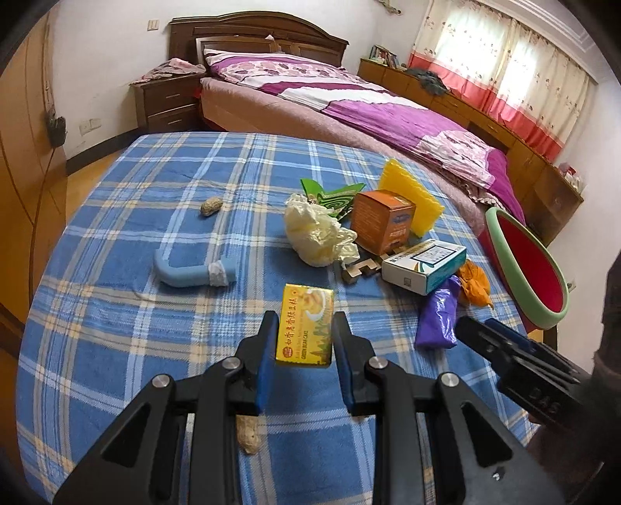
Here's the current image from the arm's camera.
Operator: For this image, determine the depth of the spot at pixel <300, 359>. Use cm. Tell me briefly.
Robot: From the viewpoint of this photo, the spot at pixel <300, 359> is 10.4 centimetres away.
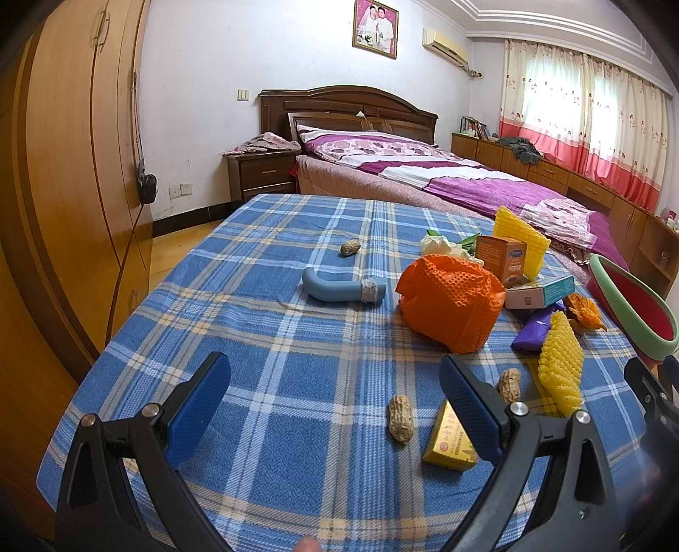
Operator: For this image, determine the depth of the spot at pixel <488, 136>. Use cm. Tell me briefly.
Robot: From the viewpoint of this photo, the spot at pixel <488, 136> is 271.9 centimetres away.
